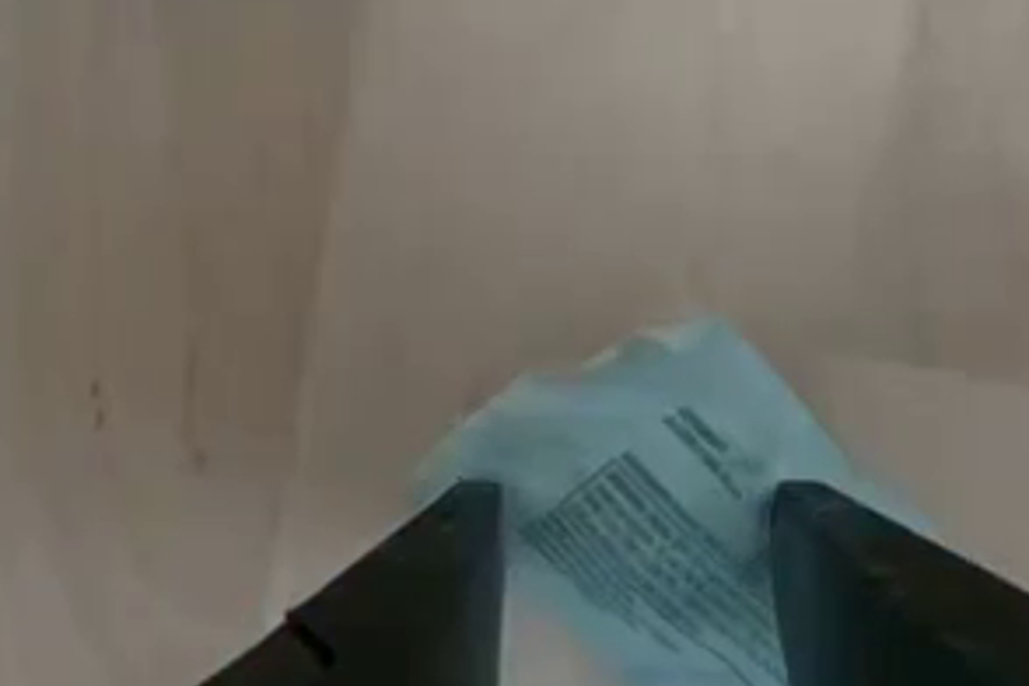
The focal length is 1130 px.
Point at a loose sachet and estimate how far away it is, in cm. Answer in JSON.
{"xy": [677, 537], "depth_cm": 11.0}
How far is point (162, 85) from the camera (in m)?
0.097
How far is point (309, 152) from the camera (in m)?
0.099
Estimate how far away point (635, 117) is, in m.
0.100
